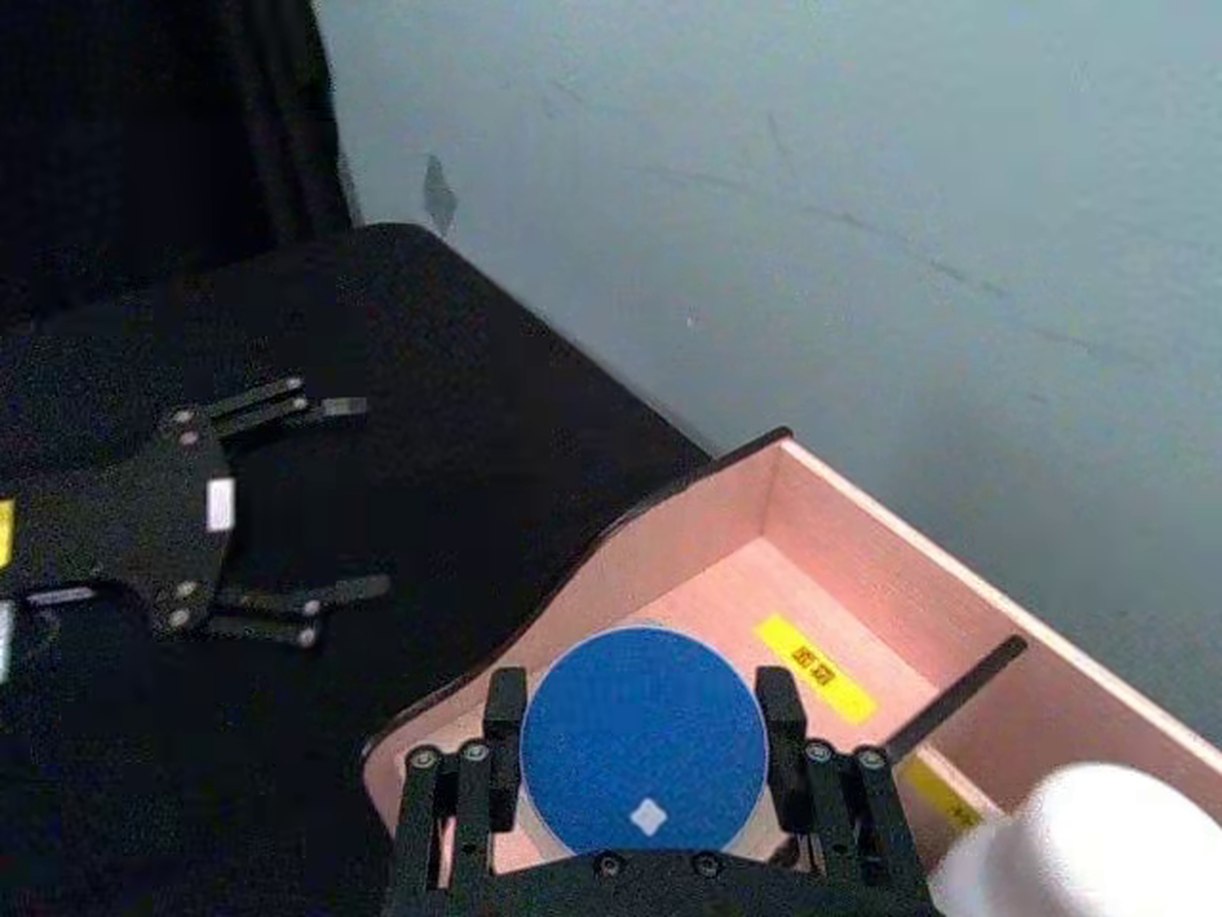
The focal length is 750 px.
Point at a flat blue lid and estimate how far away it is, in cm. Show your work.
Pixel: (646, 736)
Edge pixels: (521, 744), (765, 733)
Size in the image = √((765 - 521)² + (744 - 733)²) = 244 px
Actual size ≈ 4.7 cm
Distance = focal length · actual size / size in the image = 750 · 4.7 / 244 = 14.4 cm
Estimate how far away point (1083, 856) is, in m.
0.126
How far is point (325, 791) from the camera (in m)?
0.327
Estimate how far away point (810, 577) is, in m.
0.307
